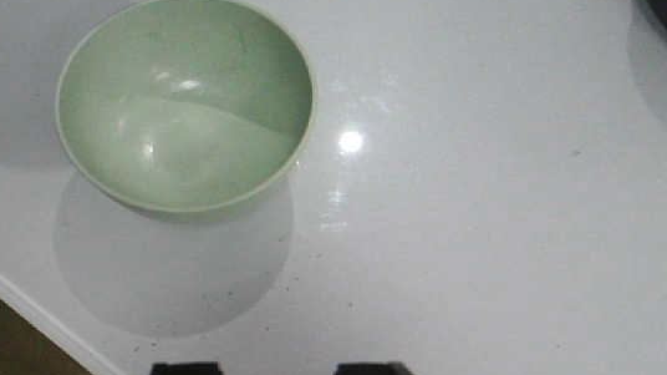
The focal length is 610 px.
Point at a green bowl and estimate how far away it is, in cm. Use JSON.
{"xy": [184, 99], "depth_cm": 36.9}
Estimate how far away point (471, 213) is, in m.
0.357
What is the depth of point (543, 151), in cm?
37.3
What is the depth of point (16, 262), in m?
0.344
